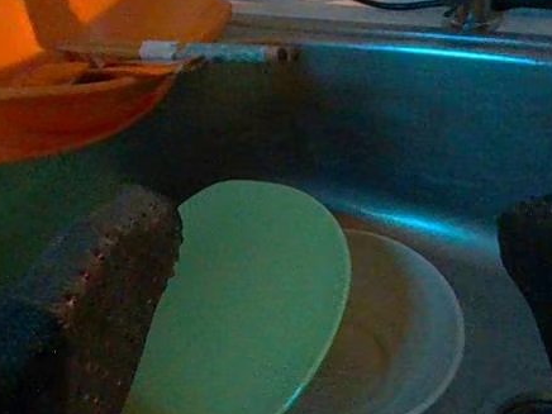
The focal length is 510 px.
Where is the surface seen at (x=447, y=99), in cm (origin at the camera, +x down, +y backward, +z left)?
(-8.1, -37.2, -12.9)

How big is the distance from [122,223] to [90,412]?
2.7 centimetres

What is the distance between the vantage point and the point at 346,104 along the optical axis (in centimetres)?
41.4

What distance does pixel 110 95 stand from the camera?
25.0 cm

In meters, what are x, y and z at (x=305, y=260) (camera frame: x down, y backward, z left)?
(0.031, -0.307, -0.018)

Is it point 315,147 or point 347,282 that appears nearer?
point 347,282

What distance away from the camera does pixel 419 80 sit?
37.6 cm

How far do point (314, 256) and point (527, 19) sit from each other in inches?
9.95

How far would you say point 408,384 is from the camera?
1.012 ft

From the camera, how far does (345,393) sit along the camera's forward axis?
0.336m

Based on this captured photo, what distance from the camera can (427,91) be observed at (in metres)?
0.377

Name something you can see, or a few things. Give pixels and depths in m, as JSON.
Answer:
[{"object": "white bowl", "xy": [396, 333], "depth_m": 0.347}]

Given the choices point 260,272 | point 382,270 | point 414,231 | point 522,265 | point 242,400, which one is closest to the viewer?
point 522,265

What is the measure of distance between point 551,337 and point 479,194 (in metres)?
0.331

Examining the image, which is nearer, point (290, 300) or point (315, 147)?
point (290, 300)

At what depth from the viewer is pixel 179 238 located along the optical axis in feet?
0.340

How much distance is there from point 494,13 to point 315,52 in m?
0.143

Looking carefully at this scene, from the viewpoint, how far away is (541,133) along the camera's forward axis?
13.58 inches
